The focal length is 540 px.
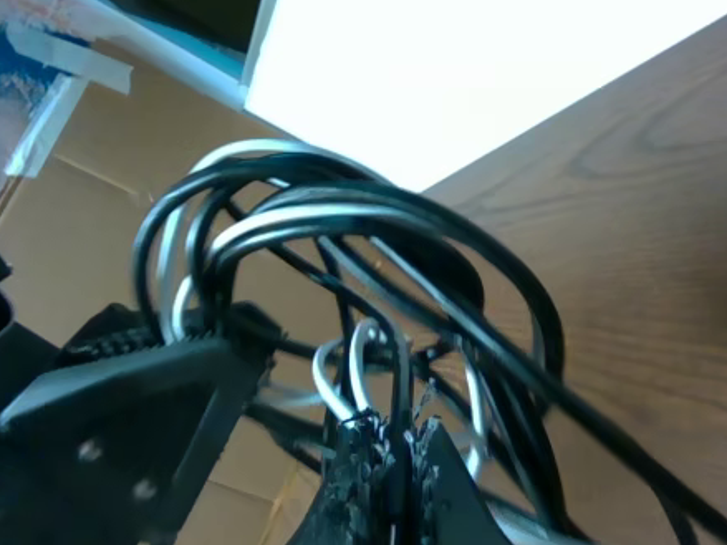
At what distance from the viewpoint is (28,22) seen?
89.7 cm

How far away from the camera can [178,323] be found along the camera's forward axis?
16.6cm

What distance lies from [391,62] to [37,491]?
0.636 metres

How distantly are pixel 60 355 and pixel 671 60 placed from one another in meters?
0.532

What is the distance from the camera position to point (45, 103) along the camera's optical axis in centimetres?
89.0

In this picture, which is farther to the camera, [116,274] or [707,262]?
[116,274]

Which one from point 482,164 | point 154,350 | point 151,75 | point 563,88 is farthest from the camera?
point 151,75

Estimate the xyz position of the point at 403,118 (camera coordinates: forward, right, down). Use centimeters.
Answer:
(79.5, 6.0, -22.8)

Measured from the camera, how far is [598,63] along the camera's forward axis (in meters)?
0.544

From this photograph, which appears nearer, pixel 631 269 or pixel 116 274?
pixel 631 269

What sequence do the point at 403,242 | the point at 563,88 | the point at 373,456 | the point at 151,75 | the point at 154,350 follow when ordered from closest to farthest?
the point at 373,456
the point at 403,242
the point at 154,350
the point at 563,88
the point at 151,75

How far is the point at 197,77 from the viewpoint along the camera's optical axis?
96.4cm

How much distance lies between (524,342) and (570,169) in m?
0.194

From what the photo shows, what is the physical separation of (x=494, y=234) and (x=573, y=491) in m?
0.347

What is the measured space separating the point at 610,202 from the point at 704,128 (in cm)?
9.4

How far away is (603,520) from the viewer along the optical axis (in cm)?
32.9

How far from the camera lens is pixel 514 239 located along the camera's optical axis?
595 mm

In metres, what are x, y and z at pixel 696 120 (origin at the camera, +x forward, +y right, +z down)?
(0.414, 0.265, -0.121)

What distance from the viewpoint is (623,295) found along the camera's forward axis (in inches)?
15.82

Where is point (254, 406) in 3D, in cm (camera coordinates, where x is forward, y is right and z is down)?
(17.2, -3.5, 4.3)

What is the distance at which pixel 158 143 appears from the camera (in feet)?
3.058

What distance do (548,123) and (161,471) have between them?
1.990 ft

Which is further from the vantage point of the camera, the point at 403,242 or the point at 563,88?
the point at 563,88
